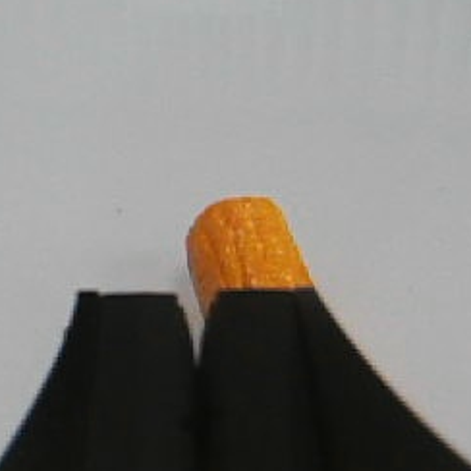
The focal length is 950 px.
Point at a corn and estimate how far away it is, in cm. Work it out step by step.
Location: (238, 244)
Edge pixels: (190, 263), (292, 236)
Size in the image = sqrt((292 - 190)^2 + (263 - 236)^2) = 106 px
True size: about 4.3 cm
Distance = focal length * true size / size in the image = 950 * 4.3 / 106 = 38.5 cm
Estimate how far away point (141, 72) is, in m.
0.60
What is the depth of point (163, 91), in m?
0.58
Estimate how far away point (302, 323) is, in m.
0.11
